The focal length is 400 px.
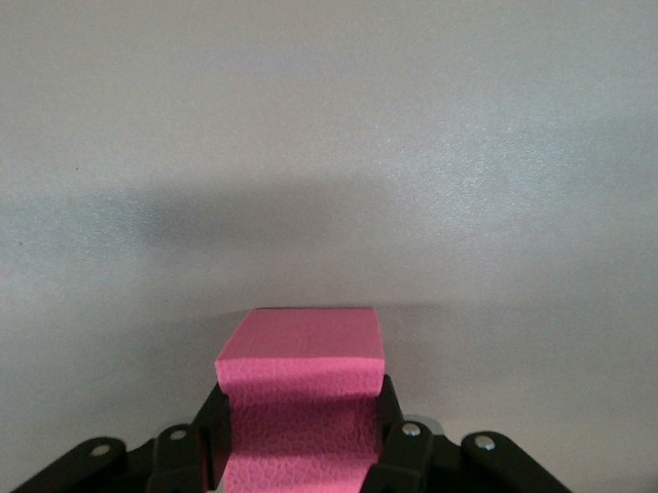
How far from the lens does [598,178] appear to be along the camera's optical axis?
0.599ft

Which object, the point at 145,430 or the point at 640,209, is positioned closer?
the point at 640,209

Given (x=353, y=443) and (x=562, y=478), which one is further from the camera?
(x=562, y=478)

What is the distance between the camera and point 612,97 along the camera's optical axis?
178mm

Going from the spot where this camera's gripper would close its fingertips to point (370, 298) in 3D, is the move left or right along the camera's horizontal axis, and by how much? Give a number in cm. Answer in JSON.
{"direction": "right", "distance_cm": 3.0}

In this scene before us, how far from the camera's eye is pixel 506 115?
0.18 m

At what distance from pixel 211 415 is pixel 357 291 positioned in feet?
0.29

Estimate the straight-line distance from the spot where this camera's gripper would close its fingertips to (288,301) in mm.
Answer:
47

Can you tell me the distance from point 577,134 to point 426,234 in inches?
3.24

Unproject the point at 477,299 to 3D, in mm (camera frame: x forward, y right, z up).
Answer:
(192, 71, -25)

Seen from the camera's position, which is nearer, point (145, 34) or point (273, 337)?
point (273, 337)

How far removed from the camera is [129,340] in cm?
19.9

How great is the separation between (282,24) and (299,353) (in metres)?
0.14

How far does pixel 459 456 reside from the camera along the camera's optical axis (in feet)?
0.36

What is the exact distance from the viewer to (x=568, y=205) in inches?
7.27

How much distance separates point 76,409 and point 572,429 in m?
0.25

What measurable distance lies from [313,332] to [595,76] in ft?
0.56

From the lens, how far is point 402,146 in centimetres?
18.3

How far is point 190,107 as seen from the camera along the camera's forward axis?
184 mm

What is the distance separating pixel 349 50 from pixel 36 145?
155 millimetres

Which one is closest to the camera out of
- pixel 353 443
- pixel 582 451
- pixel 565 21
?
pixel 353 443

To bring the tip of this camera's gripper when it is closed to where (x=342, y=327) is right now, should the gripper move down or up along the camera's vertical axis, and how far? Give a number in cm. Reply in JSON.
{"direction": "up", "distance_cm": 2.6}

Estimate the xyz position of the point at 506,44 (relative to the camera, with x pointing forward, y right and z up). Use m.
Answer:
(0.176, 0.078, 0.091)

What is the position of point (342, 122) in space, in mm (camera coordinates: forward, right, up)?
(183, 5, 58)

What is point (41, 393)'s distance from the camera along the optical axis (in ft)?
0.67

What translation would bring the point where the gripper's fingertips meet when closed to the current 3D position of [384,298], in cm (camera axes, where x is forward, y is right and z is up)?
(2.9, 3.6, 3.5)

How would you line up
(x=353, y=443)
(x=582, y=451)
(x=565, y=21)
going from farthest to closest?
(x=582, y=451)
(x=565, y=21)
(x=353, y=443)
